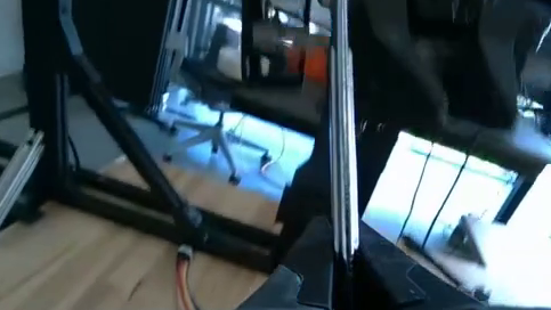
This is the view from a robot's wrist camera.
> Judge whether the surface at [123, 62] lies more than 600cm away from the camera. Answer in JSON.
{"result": false}
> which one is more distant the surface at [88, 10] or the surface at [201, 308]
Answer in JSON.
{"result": "surface at [88, 10]"}
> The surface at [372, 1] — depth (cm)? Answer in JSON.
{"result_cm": 16.2}
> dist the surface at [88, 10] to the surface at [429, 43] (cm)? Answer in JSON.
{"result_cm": 261.2}
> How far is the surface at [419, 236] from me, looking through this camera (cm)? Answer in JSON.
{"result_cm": 68.8}
